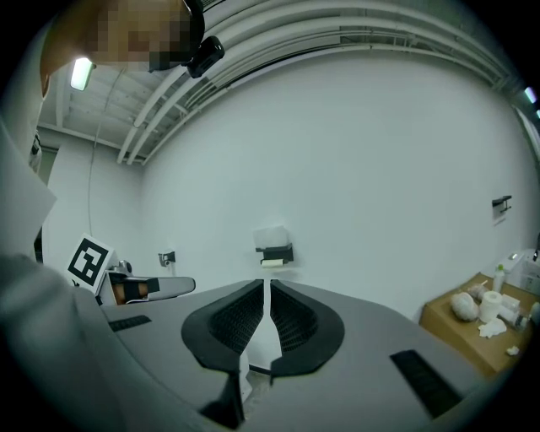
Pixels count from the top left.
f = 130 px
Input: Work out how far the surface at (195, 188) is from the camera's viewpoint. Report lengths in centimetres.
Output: Roughly 93.3 centimetres.
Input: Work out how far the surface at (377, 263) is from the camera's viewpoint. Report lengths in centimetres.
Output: Roughly 46.8 centimetres.
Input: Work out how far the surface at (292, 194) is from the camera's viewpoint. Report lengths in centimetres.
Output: Roughly 64.4 centimetres.
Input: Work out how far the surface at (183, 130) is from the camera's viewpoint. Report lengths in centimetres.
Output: Roughly 113.6 centimetres.
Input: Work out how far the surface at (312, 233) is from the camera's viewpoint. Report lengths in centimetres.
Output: Roughly 59.6 centimetres.
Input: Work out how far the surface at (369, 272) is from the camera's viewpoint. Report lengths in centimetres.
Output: Roughly 48.0 centimetres.
